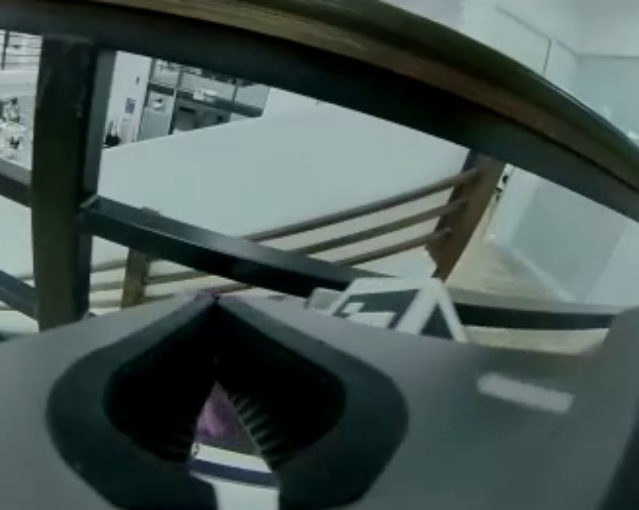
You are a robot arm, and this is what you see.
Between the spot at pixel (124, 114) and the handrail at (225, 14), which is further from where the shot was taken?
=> The spot at pixel (124, 114)
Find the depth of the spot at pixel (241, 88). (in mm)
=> 6322mm
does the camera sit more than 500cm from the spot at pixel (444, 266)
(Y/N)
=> N
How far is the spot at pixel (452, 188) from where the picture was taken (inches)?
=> 76.1in
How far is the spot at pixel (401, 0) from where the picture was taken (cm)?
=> 259.0cm
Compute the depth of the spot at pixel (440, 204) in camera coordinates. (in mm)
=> 1941mm
